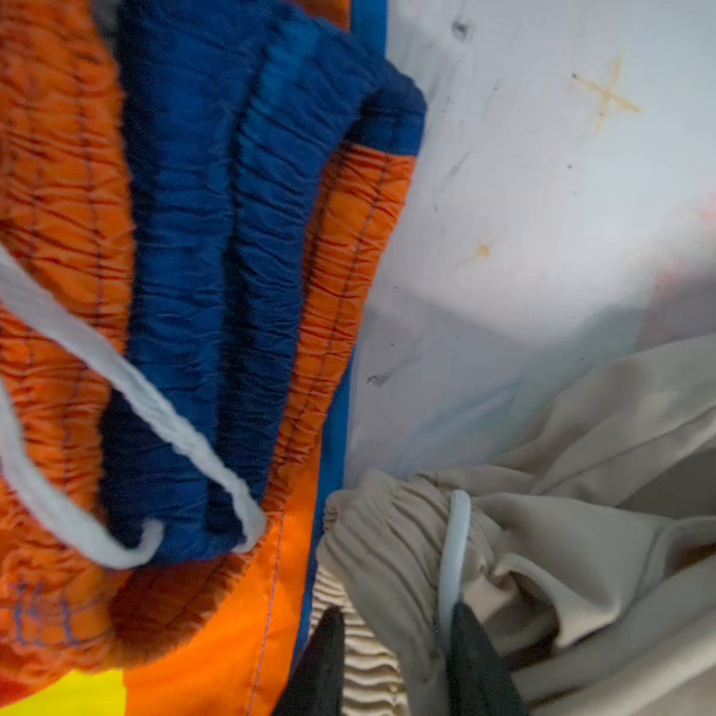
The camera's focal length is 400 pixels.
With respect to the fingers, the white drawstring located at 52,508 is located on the left.
